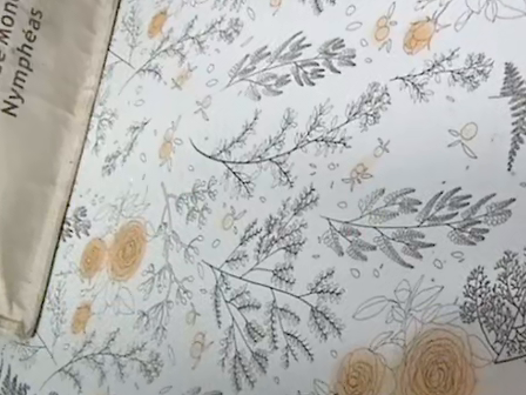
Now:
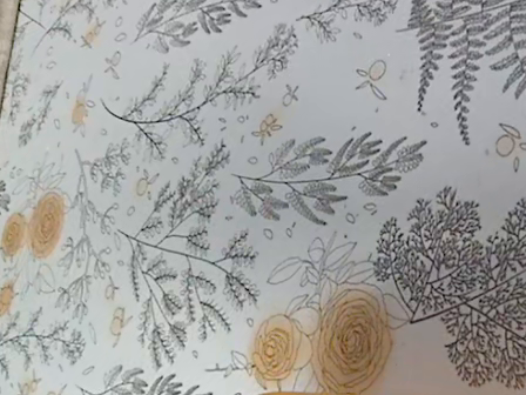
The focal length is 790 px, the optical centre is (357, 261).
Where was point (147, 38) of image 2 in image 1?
[239, 85]
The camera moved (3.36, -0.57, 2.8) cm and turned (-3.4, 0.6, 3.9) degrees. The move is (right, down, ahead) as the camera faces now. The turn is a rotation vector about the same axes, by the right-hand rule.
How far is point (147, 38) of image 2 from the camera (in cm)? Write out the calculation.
Same point in image 1: (239, 85)
Lens distortion: small, but non-square pixels can throw off triangulation
Depth by eye ≈ 44.5 cm
